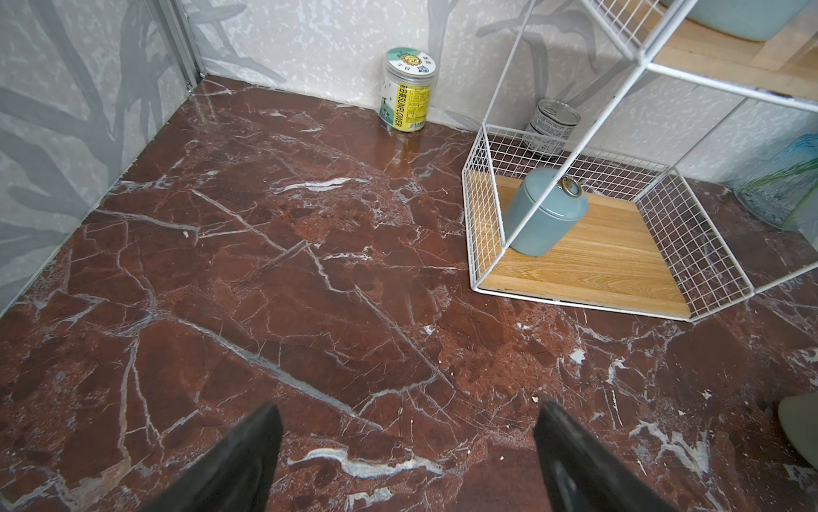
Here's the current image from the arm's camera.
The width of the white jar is 0.076 metres.
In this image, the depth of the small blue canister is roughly 0.306 metres.
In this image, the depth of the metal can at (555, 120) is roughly 0.470 metres.
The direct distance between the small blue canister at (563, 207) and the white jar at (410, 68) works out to 0.284 metres.
